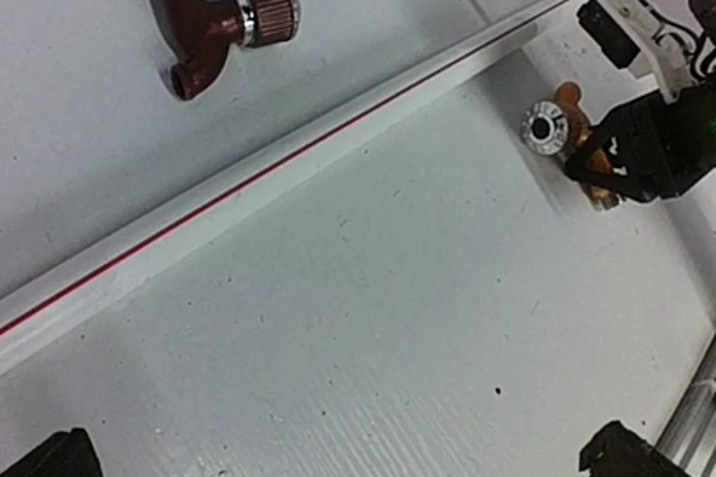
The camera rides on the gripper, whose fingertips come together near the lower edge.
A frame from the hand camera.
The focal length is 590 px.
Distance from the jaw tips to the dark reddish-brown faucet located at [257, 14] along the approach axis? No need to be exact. 25cm
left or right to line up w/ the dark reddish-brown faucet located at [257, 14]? left
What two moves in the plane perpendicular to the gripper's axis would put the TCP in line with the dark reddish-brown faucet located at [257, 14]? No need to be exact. left by 5cm, then up by 3cm
